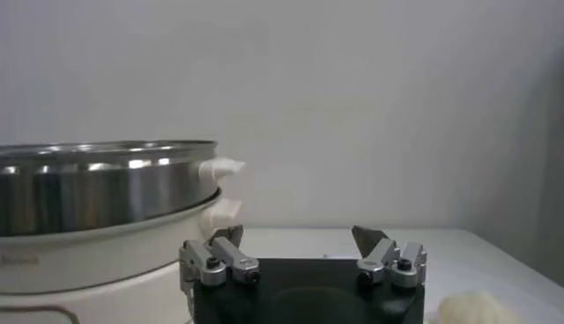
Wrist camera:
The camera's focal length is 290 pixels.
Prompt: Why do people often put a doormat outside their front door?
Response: They use it to wipe dirt and water off their shoes before going inside.

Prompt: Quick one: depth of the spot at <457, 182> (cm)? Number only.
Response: 67.0

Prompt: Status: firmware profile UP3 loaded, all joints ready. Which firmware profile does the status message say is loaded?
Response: The loaded firmware profile is UP3.

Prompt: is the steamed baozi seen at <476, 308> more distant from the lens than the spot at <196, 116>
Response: Nope

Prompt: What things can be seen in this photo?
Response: A metal and white steamer-like pot, a pale rounded object, a white surface and a black gripper with two fingers are in view.

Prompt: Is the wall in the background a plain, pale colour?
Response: Yes, the wall is plain and pale.

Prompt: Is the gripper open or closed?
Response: It is open.

